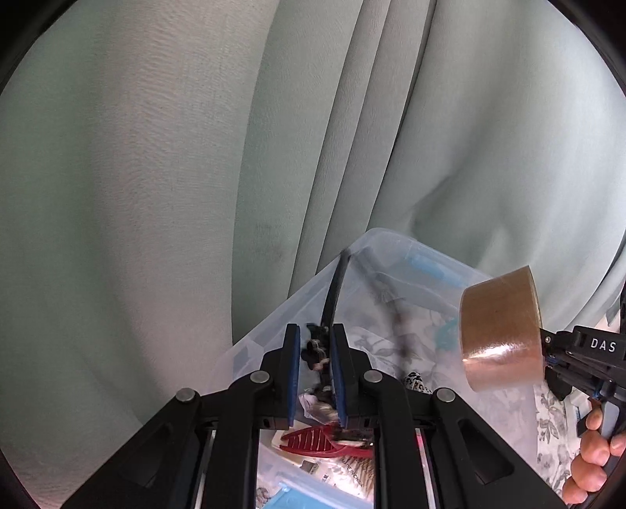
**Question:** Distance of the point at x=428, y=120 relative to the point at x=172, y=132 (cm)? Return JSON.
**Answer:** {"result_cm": 30.0}

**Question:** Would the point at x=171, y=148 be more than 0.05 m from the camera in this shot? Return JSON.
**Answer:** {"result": true}

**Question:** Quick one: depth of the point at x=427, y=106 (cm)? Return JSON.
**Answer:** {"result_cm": 23.6}

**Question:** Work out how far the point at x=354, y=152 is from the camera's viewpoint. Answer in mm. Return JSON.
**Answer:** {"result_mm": 239}

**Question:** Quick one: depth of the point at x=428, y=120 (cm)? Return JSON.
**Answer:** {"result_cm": 24.7}

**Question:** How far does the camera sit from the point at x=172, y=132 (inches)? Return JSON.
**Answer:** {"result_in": 4.0}

